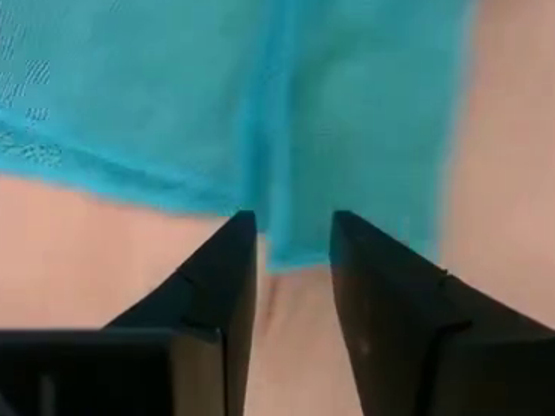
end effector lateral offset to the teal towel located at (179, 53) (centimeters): 3.2 to the left
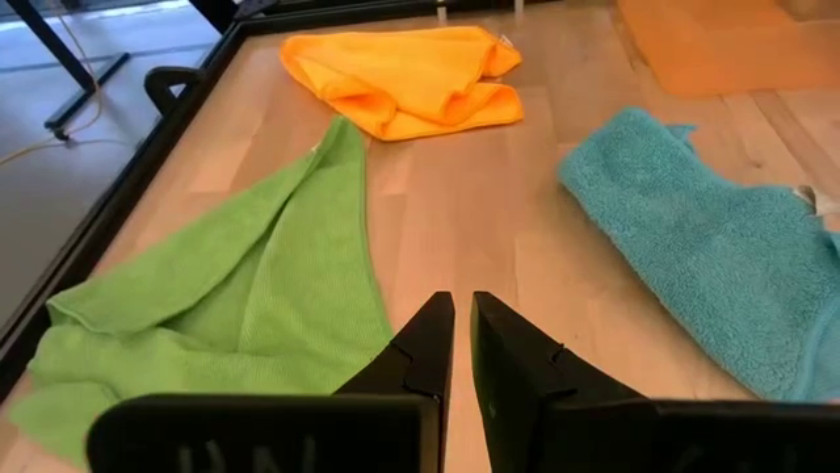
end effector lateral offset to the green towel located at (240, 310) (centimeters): 15.1 to the left
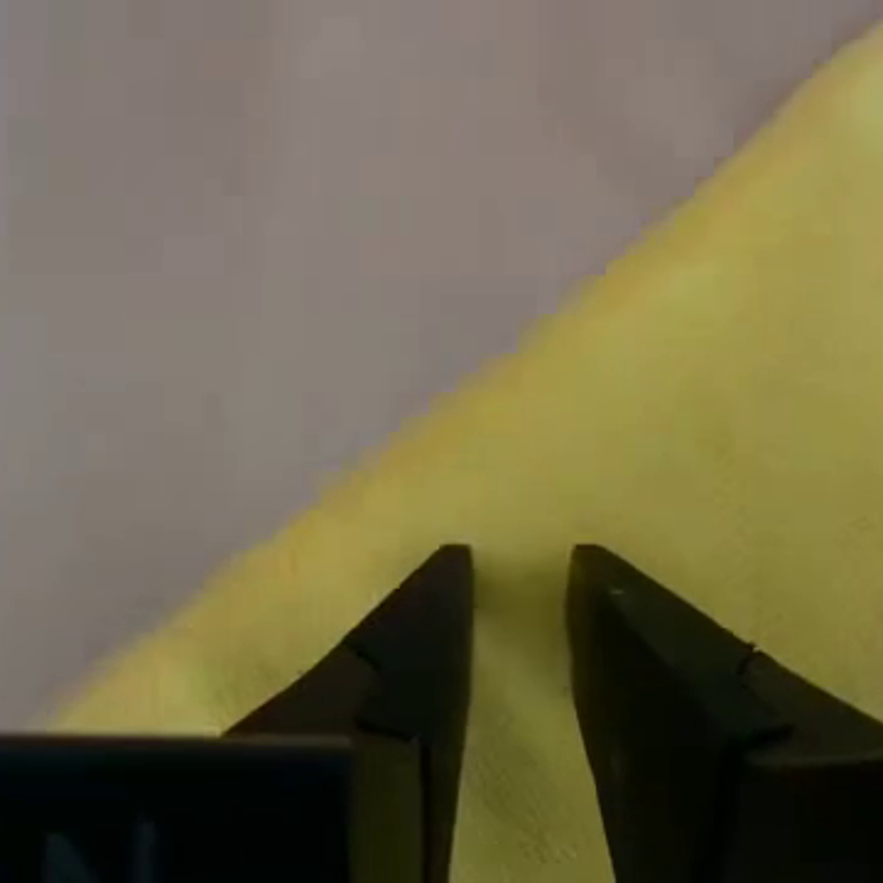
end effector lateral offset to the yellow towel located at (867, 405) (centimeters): 4.6 to the right
